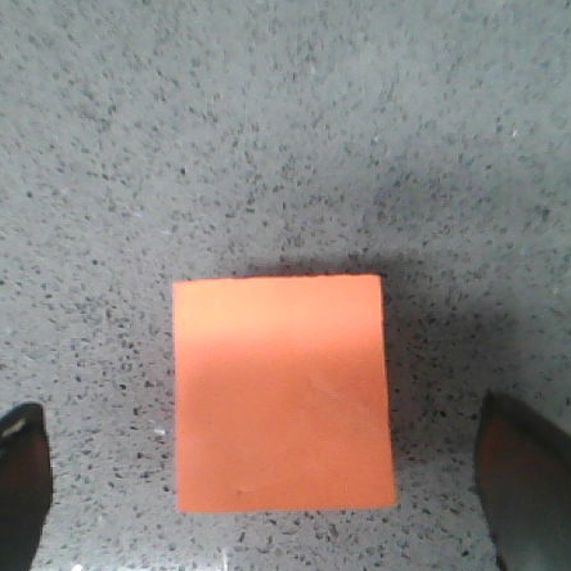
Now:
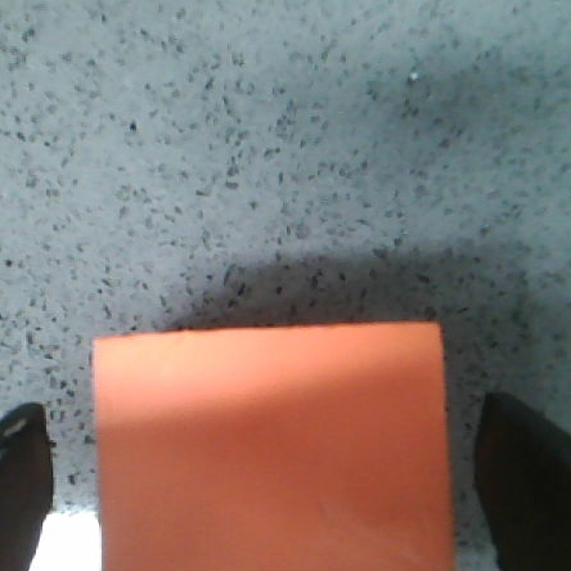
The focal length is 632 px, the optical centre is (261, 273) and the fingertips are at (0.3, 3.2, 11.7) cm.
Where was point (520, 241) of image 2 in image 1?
[450, 249]
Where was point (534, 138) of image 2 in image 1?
[459, 181]
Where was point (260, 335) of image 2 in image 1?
[272, 281]
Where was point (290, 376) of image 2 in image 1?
[290, 306]
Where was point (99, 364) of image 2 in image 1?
[176, 299]
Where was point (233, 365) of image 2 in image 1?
[256, 300]
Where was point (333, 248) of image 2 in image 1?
[320, 254]
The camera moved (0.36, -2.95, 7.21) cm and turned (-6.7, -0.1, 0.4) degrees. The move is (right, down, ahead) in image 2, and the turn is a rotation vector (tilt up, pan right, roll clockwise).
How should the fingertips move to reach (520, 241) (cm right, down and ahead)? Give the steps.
Same point in image 1: (450, 249)
Lens distortion: small
Without the rotation = (450, 249) rotated by (6.7, 0.1, -0.4) degrees = (453, 173)
Parallax in y = 173 − 241 = -68 px
Pixels from centre = 173 − 273 = -100 px
Depth = (focal length × move down − pixels from centre × move ahead) ÷ parallax = (632 × (-2.95) − (-100) × 7.21) ÷ (-68) = (-1864.4 − (-721)) ÷ (-68) = -1143.4 ÷ (-68) = 16.8 cm
Right of the camera = (x − centre x) × depth ÷ focal length = (520 − 261) × 16.8 ÷ 632 = 6.9 cm
Down from the camera = (y − centre y) × depth ÷ focal length = (241 − 273) × 16.8 ÷ 632 = -0.9 cm
Offset = (right, down, depth) − fingertips = (6.9, -0.9, 16.8) − (0.3, 3.2, 11.7) = (6.6, -4.1, 5.1) cm
Would closing now pinch that exact spot? no
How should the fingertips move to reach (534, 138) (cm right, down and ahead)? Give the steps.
Same point in image 1: (459, 181)
Lens distortion: small
Without the rotation = (459, 181) rotated by (6.7, 0.1, -0.4) degrees = (464, 102)
Parallax in x = 464 − 534 = -70 px
Pixels from centre = 464 − 261 = 203 px
Depth = (focal length × move right − pixels from centre × move ahead) ÷ parallax = (632 × 0.36 − 203 × 7.21) ÷ (-70) = (227.52 − 1463.63) ÷ (-70) = -1236.11 ÷ (-70) = 17.7 cm
Right of the camera = (x − centre x) × depth ÷ focal length = (534 − 261) × 17.7 ÷ 632 = 7.6 cm
Down from the camera = (y − centre y) × depth ÷ focal length = (138 − 273) × 17.7 ÷ 632 = -3.8 cm
Offset = (right, down, depth) − fingertips = (7.6, -3.8, 17.7) − (0.3, 3.2, 11.7) = (7.3, -7.0, 6.0) cm
Would closing now pinch that exact spot? no
